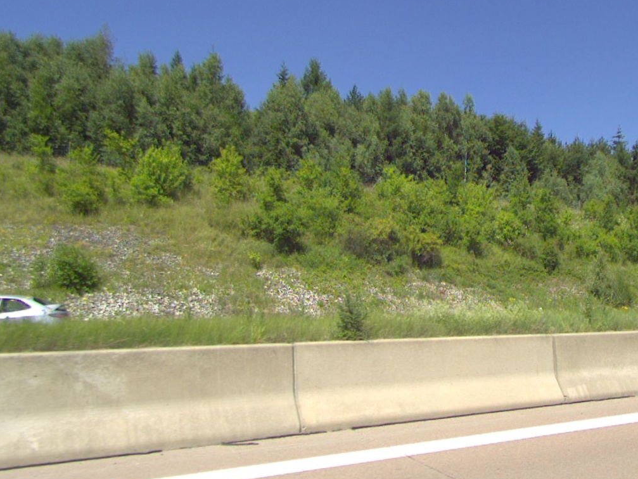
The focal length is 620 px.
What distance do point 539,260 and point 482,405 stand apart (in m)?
39.4

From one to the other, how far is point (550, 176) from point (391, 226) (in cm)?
4391

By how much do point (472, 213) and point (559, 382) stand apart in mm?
40828

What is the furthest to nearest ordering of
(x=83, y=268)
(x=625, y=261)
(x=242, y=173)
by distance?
(x=625, y=261)
(x=242, y=173)
(x=83, y=268)

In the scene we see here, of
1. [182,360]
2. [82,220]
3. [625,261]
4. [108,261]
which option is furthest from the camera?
[625,261]

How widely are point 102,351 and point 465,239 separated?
127ft

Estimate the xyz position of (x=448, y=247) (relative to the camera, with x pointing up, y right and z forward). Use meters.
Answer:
(-0.49, 8.83, 41.63)

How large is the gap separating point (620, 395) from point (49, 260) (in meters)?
25.9

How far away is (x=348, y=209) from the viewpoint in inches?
1624

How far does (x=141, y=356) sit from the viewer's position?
562 centimetres

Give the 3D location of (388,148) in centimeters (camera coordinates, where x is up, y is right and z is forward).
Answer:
(984, 800, 7045)

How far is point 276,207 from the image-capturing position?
36.3 metres

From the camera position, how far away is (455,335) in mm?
7018

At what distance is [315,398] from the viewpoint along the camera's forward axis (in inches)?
240

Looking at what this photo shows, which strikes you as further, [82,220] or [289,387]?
[82,220]

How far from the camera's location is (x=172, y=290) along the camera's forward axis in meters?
30.0

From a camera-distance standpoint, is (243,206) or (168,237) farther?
(243,206)

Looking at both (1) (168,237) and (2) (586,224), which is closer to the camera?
(1) (168,237)

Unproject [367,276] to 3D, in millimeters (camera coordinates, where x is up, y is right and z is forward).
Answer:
(-2072, 2870, 36102)

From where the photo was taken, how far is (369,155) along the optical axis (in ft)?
225

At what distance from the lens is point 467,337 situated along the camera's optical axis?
23.2ft

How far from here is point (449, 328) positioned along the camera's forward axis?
7.21 metres

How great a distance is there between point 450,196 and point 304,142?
59.1 ft
